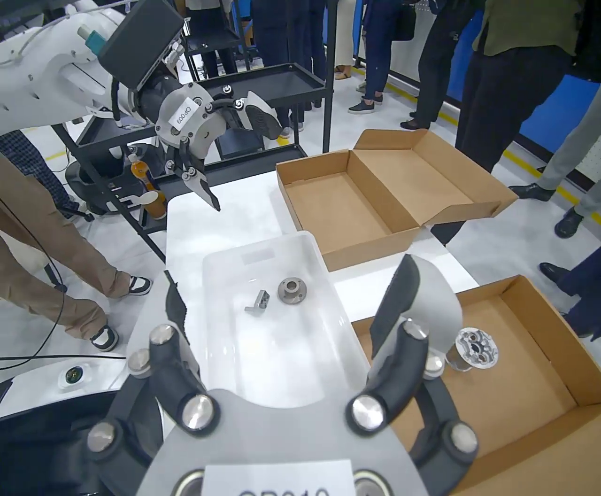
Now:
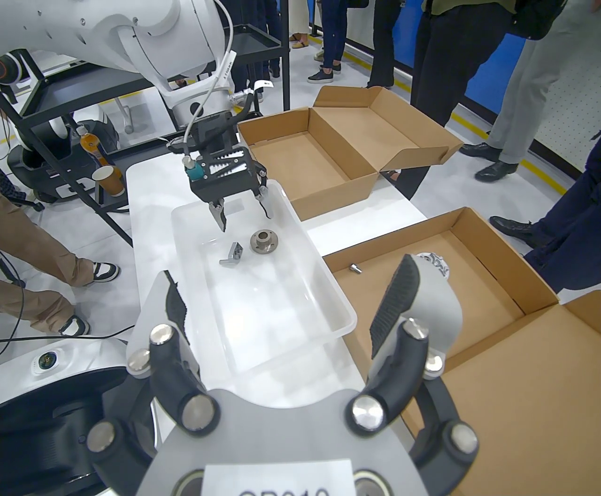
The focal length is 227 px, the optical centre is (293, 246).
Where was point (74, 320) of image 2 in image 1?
[105, 330]
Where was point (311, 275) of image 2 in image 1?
[339, 337]
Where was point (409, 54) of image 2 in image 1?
[453, 86]
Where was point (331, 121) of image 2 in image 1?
[371, 166]
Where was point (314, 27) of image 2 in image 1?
[358, 59]
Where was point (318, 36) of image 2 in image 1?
[361, 68]
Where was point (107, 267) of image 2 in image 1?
[142, 281]
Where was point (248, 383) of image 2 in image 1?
hidden
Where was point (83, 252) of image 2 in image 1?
[122, 265]
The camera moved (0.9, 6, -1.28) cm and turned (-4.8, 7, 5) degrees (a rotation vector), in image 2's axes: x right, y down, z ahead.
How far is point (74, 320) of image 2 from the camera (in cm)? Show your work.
In image 1: (105, 330)
Lens distortion: too large to triangulate
Depth by eye ~ 90.4 cm
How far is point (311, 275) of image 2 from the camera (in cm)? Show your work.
In image 1: (339, 337)
Lens distortion: small
Corrected for the turn = (339, 337) rotated by (4.8, -7, -5) degrees = (316, 311)
Shift in y = 311 - 275 = 36 px
Pixels from centre = 311 - 246 = 65 px
Depth = (focal length * move down - pixels from centre * move ahead) / shift = (227 * 6 - 65 * (-1.28)) / 36 = (1362 - (-83.2)) / 36 = 1445.2 / 36 = 40.1 cm
